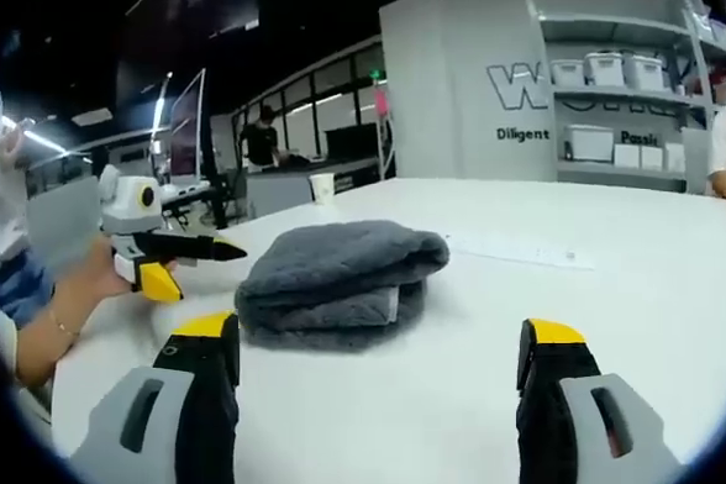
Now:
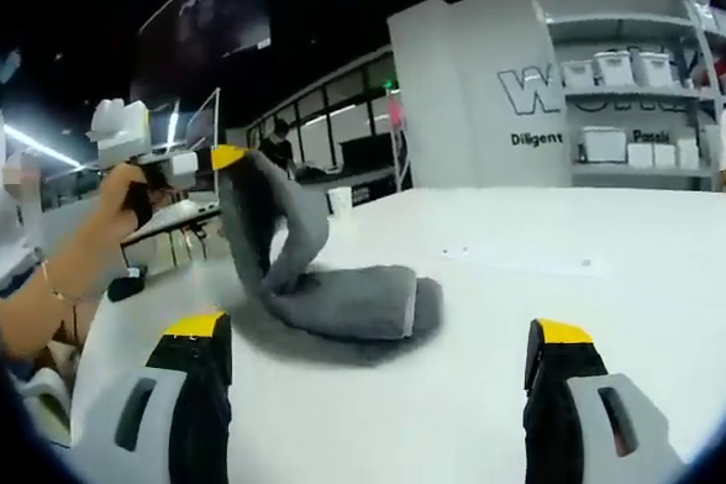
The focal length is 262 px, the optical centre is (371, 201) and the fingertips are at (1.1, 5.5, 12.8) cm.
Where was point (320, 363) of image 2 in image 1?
[307, 349]
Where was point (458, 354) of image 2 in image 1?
[445, 342]
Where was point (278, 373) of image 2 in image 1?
[264, 357]
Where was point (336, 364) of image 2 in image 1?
[323, 350]
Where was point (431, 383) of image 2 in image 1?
[419, 370]
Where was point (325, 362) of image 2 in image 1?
[312, 347]
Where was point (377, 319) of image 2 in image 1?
[361, 304]
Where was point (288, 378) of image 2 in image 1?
[275, 362]
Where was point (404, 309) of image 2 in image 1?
[388, 295]
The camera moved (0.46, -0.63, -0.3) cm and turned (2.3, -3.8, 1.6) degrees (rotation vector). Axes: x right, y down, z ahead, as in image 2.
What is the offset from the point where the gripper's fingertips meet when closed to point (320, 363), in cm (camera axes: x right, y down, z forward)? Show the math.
In image 1: (307, 349)
Lens distortion: too large to triangulate
Depth ≈ 20.2 cm
Right of the camera ≈ -4.6 cm
Down from the camera ≈ 14.8 cm
From the fingertips = (right, down, depth) - fingertips = (-4.6, 14.8, 20.2) - (1.1, 5.5, 12.8) = (-5.7, 9.3, 7.4) cm
Is that point where the fingertips would close? no
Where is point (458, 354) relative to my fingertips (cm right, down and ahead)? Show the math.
In image 1: (445, 342)
Lens distortion: too large to triangulate
Depth ≈ 18.9 cm
Right of the camera ≈ 7.5 cm
Down from the camera ≈ 13.3 cm
From the fingertips = (right, down, depth) - fingertips = (7.5, 13.3, 18.9) - (1.1, 5.5, 12.8) = (6.4, 7.8, 6.1) cm
Is that point where the fingertips would close? no
